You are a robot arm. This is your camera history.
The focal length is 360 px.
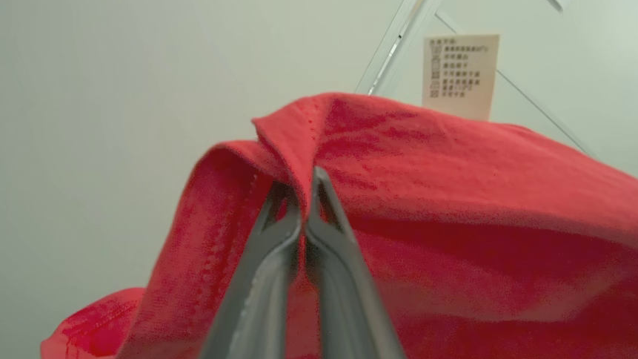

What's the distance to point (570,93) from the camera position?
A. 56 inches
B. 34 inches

B

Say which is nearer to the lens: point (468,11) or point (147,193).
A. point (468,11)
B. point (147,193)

B

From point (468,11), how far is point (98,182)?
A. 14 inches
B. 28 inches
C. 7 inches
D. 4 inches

B

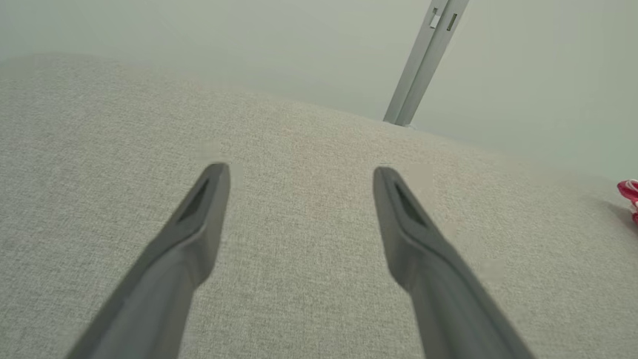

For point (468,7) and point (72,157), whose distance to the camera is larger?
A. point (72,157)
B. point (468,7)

B

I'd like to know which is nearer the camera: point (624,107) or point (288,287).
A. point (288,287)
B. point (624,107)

A

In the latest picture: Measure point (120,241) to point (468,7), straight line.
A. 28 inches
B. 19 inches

A

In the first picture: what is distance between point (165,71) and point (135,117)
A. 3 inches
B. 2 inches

A

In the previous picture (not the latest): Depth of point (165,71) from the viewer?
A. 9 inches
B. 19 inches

B

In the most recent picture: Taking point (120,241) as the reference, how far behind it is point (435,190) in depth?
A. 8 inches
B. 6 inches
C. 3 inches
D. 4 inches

B

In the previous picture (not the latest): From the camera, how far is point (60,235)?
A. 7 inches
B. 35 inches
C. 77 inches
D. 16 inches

D

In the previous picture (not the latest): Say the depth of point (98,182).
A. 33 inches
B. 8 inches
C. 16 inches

C

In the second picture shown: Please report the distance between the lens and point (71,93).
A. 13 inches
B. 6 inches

A

